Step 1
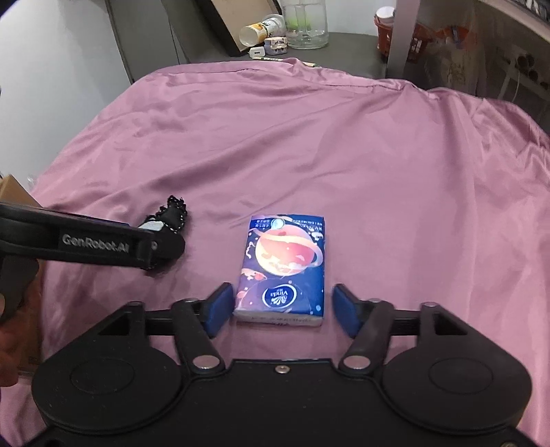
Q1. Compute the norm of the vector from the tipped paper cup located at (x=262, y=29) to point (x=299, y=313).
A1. They're about 712mm apart.

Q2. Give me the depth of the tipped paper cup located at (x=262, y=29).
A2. It's roughly 538mm from the lens.

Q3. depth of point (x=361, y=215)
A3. Point (x=361, y=215) sits about 198mm away.

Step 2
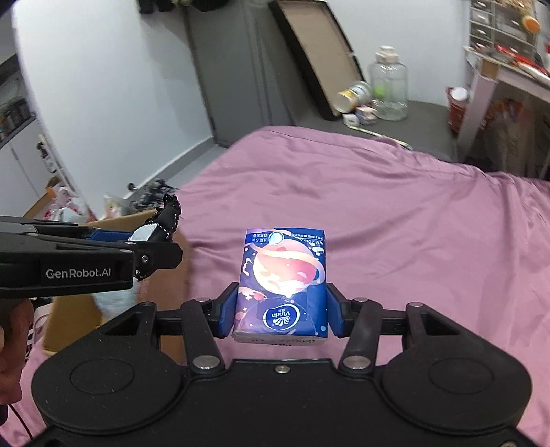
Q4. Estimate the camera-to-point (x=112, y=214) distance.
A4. I'd say 1086mm.

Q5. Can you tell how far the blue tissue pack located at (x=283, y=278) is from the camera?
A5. The depth is 134mm.

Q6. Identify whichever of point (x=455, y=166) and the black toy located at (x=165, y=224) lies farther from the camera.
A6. Farther: point (x=455, y=166)

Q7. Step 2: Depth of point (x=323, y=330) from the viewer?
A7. I'd estimate 119mm.

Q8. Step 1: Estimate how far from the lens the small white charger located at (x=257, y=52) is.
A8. Roughly 530mm from the viewpoint.

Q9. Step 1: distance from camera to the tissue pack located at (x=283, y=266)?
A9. The depth is 138mm.

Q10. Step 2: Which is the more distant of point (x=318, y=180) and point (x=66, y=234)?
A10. Point (x=318, y=180) is the more distant one.

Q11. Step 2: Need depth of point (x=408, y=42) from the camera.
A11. It's roughly 668mm from the lens.

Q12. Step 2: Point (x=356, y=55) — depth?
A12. 833mm from the camera.

